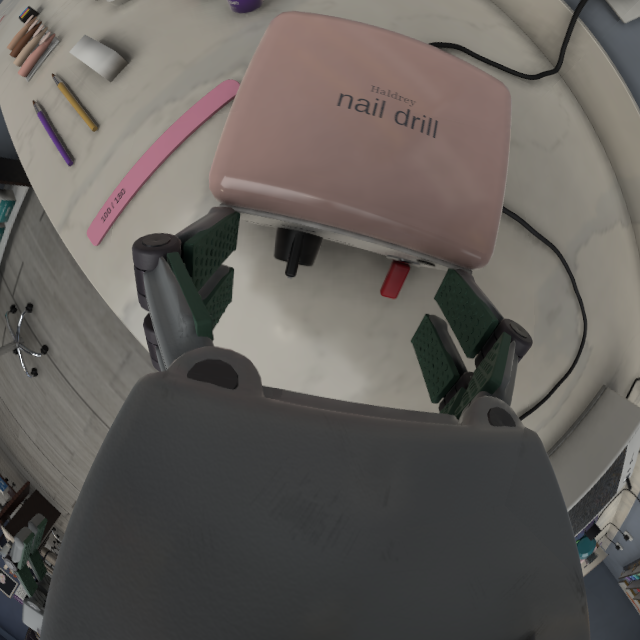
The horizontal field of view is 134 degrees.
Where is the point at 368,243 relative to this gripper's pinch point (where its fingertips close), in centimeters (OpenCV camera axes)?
(1.4, -1.9, -0.6)

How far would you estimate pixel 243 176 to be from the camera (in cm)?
9.5

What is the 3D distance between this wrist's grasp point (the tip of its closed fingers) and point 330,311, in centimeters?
7.1

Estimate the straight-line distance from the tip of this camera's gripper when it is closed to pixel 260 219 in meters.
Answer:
0.050

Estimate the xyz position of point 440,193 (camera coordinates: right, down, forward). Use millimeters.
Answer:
(51, -54, 100)

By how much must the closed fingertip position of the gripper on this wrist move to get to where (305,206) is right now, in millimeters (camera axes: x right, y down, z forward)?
(-14, -29, -26)

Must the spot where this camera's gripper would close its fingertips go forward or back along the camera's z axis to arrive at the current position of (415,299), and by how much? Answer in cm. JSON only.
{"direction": "forward", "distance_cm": 7.0}

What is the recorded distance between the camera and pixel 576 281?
0.658 ft

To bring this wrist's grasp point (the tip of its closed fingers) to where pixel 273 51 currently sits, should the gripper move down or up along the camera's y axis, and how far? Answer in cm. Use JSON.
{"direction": "up", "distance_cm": 10.5}

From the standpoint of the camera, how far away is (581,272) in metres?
0.198

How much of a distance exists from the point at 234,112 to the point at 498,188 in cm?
12.4

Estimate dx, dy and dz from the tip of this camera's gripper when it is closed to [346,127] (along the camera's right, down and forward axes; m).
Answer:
(0.003, -0.062, -0.036)

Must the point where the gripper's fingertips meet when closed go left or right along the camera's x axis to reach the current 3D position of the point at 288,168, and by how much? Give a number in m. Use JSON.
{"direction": "left", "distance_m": 0.021}

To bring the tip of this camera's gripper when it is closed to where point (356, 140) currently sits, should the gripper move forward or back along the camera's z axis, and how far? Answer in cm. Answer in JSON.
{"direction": "back", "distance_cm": 3.5}

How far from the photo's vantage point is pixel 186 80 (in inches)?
5.65

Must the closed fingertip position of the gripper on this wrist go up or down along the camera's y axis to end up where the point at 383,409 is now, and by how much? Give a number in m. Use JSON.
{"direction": "down", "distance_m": 0.032}

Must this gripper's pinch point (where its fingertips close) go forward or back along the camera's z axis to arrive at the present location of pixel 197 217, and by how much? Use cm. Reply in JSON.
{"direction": "forward", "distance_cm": 4.8}

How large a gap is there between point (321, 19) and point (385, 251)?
5.22 inches

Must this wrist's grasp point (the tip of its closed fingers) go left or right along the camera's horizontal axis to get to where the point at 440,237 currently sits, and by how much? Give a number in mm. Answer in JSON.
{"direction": "right", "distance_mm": 43}

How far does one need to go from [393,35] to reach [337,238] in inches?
4.63
